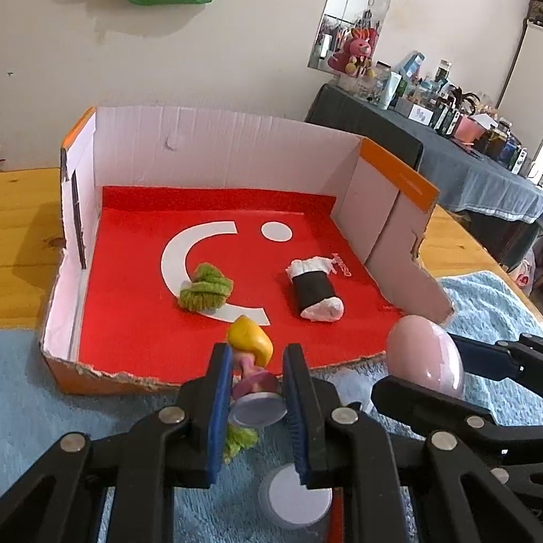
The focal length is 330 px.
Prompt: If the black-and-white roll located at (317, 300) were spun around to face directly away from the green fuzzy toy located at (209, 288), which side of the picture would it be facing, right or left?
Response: right

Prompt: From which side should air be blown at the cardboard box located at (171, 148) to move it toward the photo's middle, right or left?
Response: left

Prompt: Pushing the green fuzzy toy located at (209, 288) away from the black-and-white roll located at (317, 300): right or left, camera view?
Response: left

